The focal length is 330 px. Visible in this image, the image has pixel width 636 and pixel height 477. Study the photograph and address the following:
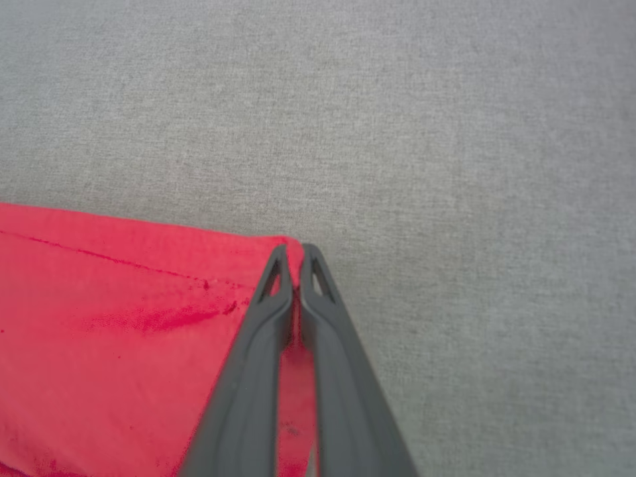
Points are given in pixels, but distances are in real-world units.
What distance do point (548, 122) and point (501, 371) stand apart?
0.445 ft

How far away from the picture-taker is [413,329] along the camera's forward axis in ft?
0.525

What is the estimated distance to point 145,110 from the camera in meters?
0.204

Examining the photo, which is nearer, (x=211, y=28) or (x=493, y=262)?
(x=493, y=262)

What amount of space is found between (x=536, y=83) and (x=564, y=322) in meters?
0.134

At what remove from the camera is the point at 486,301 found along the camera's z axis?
16.1 centimetres

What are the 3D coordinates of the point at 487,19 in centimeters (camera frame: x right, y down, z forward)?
(10.9, -14.1, 21.0)

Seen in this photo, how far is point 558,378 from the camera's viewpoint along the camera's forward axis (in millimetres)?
153

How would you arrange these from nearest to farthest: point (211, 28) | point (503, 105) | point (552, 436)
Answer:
point (552, 436) < point (503, 105) < point (211, 28)

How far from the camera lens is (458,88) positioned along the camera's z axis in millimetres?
194

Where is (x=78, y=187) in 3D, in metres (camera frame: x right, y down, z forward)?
(-0.152, -0.032, 0.191)

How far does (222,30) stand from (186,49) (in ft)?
0.097

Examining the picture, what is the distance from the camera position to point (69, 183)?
193mm

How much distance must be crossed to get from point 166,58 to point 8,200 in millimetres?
144

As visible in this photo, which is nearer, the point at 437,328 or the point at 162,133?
the point at 437,328

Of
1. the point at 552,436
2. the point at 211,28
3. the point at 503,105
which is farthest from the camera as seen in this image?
the point at 211,28

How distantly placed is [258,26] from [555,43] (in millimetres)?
191

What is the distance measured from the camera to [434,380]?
15.5cm

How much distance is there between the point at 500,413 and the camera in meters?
0.151

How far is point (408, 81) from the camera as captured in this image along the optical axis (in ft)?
0.645

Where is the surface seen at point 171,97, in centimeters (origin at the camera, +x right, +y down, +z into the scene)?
(-9.7, -9.4, 20.5)

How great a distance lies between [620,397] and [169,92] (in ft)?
0.972

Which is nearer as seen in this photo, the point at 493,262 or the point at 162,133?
the point at 493,262
